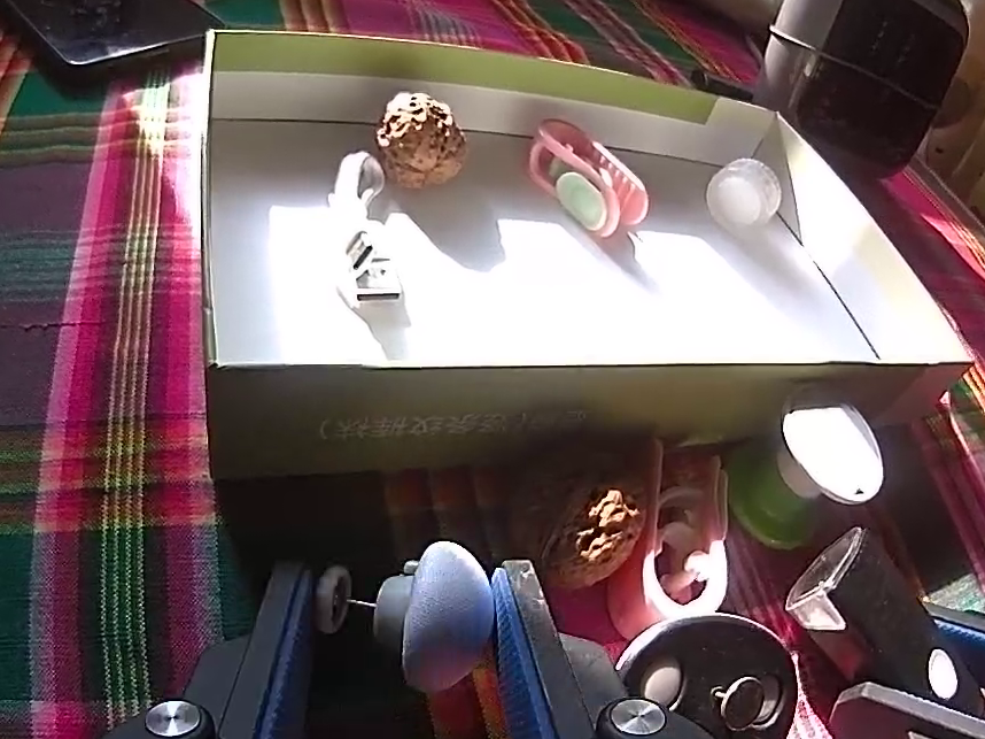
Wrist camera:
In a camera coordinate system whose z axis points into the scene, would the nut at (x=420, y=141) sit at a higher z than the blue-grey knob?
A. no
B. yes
B.
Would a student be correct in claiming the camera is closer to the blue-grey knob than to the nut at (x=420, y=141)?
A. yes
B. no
A.
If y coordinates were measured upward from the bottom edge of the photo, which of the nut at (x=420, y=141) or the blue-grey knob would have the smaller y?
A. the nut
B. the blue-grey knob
B.
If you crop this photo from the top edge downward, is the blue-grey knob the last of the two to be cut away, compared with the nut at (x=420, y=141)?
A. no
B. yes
B.
